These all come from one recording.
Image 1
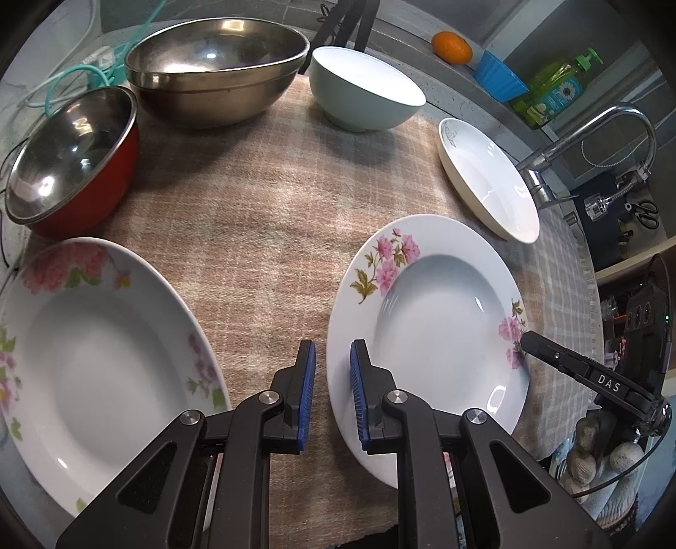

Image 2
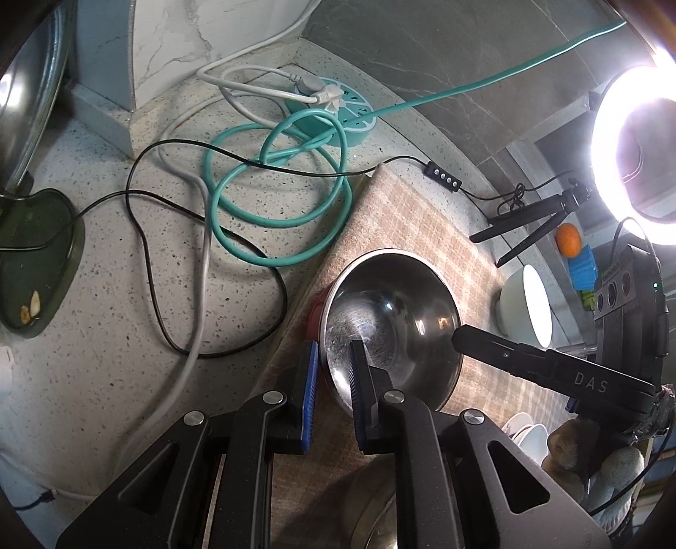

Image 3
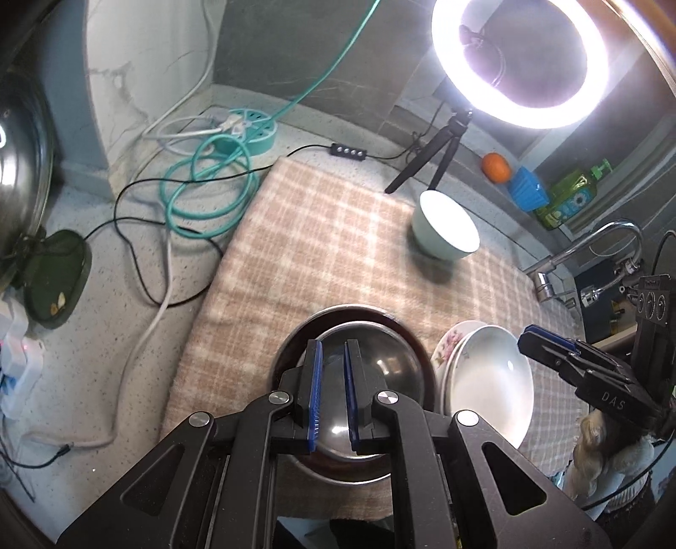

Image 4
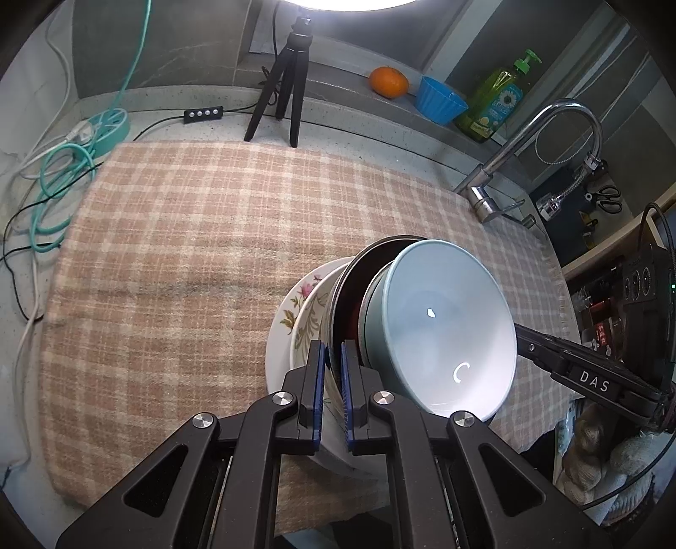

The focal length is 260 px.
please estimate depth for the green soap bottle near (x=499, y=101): 372 millimeters
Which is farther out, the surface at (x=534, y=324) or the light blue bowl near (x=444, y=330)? the surface at (x=534, y=324)
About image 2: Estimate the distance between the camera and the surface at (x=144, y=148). 184 millimeters
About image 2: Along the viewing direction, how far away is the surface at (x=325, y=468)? 161 millimeters
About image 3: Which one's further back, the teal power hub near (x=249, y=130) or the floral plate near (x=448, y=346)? the teal power hub
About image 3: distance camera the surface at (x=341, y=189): 363 millimeters
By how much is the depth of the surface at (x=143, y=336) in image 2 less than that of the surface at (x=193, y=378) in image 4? 26 millimeters
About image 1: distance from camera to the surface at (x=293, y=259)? 153 millimeters
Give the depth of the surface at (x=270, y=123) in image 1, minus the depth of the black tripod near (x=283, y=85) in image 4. -131 millimeters
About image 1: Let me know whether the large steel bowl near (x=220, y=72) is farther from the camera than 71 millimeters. yes
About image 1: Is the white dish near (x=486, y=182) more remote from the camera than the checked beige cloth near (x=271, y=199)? yes
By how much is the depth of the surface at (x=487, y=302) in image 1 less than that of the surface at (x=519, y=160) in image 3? 314 millimeters
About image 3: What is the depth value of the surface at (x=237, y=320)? 245 millimeters
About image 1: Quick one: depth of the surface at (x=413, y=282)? 151 millimeters
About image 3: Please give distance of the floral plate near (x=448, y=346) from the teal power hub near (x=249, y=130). 432 millimeters
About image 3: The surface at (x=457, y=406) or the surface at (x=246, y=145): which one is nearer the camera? the surface at (x=457, y=406)
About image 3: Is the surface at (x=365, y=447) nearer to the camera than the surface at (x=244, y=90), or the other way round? the surface at (x=365, y=447)
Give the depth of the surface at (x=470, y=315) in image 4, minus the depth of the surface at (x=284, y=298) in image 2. -52 millimeters
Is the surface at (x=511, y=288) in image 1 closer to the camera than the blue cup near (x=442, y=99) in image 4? yes
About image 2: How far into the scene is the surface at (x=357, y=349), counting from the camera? 107 millimeters
